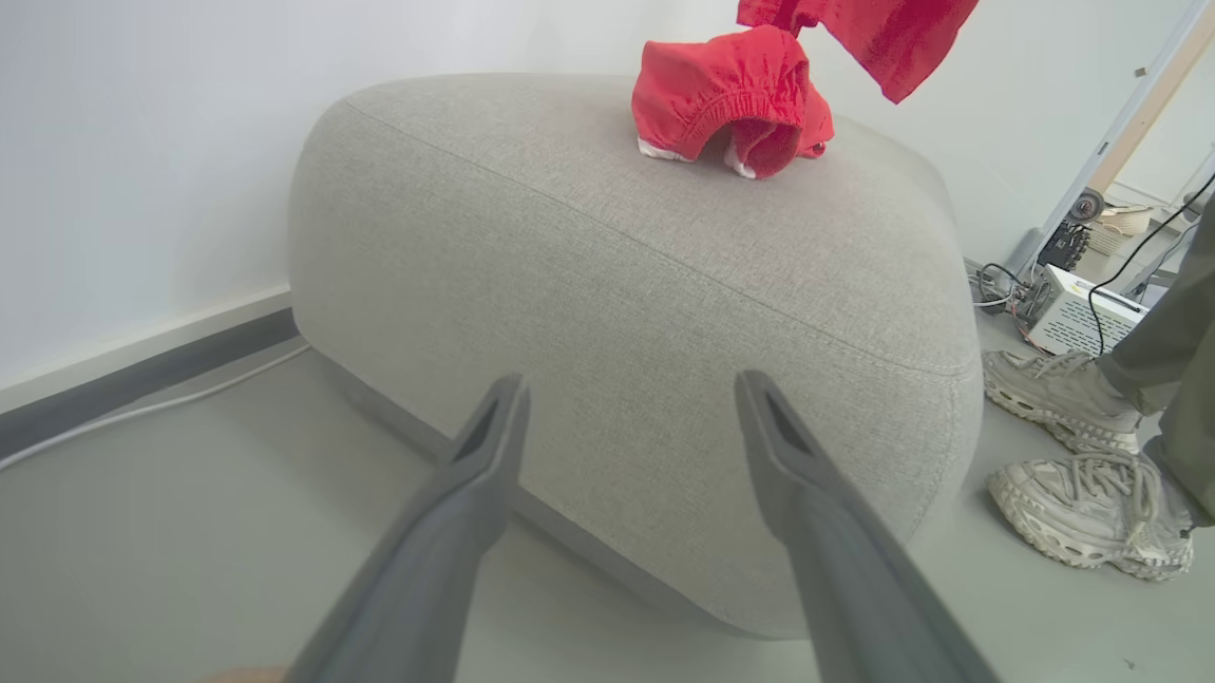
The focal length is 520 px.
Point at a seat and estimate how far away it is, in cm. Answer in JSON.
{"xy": [620, 265], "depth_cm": 31.9}
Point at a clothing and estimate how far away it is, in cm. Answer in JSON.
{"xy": [731, 96], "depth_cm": 32.4}
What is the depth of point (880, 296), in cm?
31.5
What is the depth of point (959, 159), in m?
1.316
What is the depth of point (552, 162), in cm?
35.5
